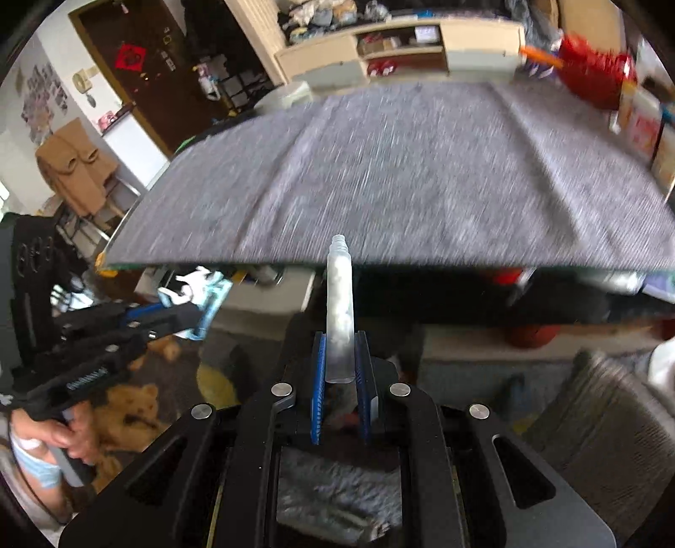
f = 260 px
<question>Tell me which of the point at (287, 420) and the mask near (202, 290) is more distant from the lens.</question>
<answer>The mask near (202, 290)</answer>
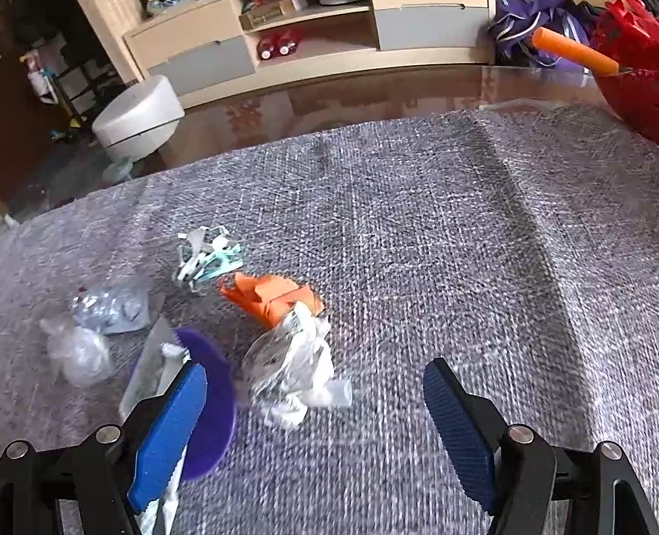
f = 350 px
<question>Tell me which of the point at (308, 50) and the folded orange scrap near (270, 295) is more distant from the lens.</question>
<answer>The point at (308, 50)</answer>
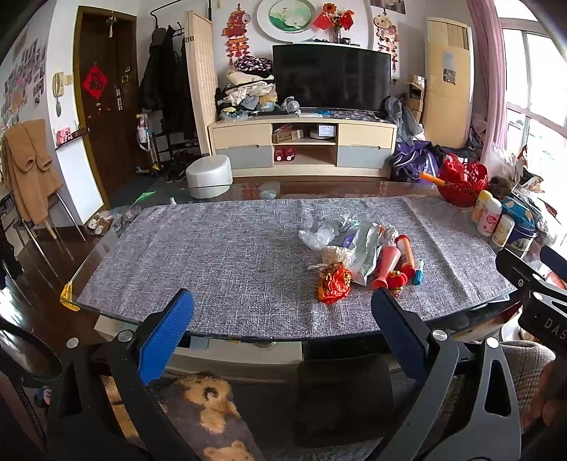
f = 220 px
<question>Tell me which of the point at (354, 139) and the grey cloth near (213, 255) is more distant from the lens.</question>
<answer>The point at (354, 139)</answer>
